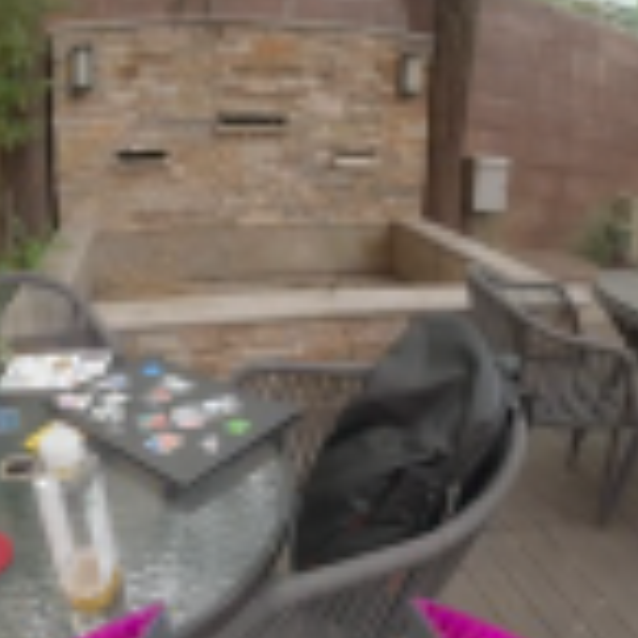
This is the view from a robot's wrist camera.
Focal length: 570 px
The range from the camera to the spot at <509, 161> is 436 centimetres.
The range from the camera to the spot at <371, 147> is 399 centimetres.
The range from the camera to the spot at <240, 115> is 367 centimetres.
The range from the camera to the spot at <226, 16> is 348 centimetres.
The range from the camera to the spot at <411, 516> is 76 centimetres.
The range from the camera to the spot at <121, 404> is 87 centimetres.
